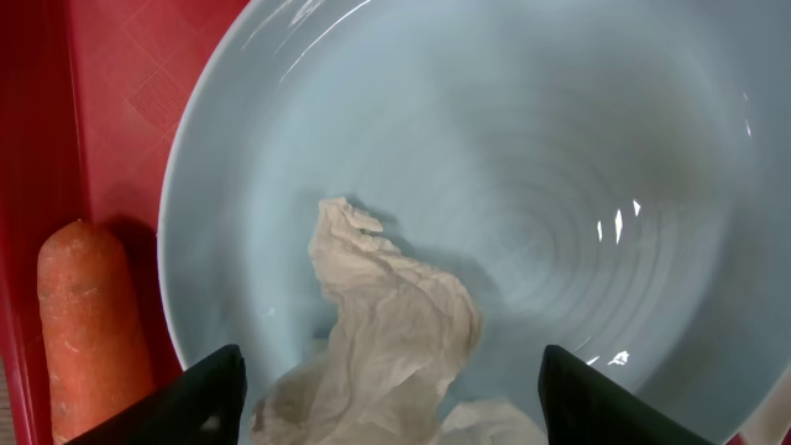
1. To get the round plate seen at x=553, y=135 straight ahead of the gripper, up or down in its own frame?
Move the gripper up.
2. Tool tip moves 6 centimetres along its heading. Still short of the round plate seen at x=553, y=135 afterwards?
No
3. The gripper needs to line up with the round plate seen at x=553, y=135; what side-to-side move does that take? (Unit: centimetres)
Probably 4.6 centimetres right.
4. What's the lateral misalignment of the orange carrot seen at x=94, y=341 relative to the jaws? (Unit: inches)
Looks like 2.9 inches left.
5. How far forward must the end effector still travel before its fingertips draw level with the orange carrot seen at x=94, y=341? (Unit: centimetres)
Looks like 0.5 centimetres.
